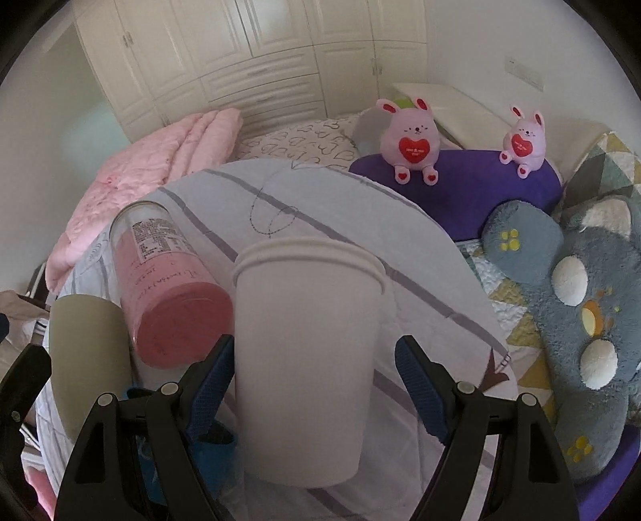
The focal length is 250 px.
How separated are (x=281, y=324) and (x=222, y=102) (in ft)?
6.023

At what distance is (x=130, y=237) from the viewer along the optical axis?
129 mm

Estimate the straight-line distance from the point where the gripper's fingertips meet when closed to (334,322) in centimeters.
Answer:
4.9

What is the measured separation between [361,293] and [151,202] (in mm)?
186

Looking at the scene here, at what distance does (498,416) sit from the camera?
2.18 inches

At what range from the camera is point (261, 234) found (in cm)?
19.1

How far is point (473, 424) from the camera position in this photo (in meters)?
0.052

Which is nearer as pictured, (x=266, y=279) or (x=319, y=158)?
(x=266, y=279)

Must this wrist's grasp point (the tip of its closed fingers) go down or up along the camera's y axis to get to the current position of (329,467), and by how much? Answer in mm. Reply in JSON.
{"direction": "down", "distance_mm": 34}

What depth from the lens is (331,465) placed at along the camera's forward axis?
0.071m

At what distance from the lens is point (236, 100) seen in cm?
131.9

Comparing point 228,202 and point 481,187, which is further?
point 481,187

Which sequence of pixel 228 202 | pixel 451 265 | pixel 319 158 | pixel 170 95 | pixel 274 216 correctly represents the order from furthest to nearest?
pixel 170 95, pixel 319 158, pixel 228 202, pixel 274 216, pixel 451 265

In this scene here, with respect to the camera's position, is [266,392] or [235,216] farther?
[235,216]

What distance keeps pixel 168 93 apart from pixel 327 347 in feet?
6.479

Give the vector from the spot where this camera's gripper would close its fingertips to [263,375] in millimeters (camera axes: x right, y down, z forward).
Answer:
(-19, -1, -48)

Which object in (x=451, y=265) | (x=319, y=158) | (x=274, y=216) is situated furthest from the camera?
(x=319, y=158)

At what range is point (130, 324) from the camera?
0.105 meters

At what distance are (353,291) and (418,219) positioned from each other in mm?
116

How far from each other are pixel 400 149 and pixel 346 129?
0.825 metres

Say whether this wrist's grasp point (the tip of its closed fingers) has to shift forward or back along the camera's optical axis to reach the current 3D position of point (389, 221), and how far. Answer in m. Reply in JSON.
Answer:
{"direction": "forward", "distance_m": 0.047}

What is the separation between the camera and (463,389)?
68 mm

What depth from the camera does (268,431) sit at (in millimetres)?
75

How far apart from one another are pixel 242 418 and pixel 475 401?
0.280ft

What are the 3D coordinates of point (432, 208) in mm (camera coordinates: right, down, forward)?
(238, -136, 450)

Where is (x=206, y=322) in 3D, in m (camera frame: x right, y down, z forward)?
(-0.061, 0.027, 0.128)

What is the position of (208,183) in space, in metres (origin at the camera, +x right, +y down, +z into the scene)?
(-0.125, -0.106, 0.255)
